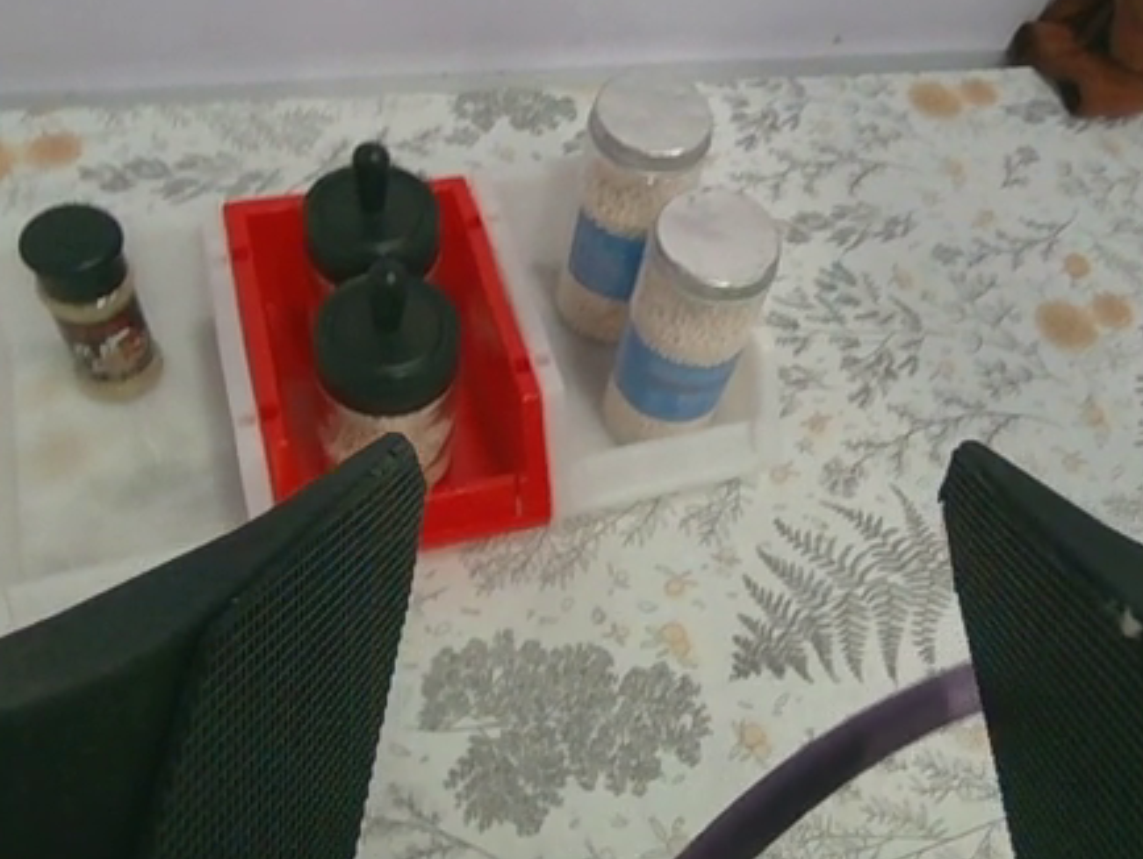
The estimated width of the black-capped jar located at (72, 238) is 3.7 cm.
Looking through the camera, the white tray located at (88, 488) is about 52.9 cm away.
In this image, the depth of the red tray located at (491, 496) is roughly 52.2 cm.
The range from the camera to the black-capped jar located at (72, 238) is 48.1 cm.
